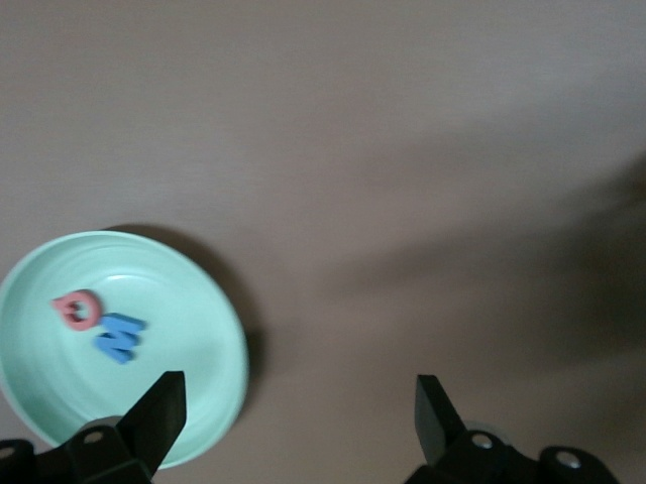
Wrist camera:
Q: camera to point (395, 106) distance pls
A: 27.8 cm from the camera.
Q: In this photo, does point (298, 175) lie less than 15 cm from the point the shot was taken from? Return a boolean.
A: False
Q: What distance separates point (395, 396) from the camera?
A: 32.1 cm or so.
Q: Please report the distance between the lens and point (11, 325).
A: Its depth is about 30.6 cm.
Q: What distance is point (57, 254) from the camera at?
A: Estimated at 29.5 cm.
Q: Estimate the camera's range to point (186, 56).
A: I'd estimate 27.9 cm.
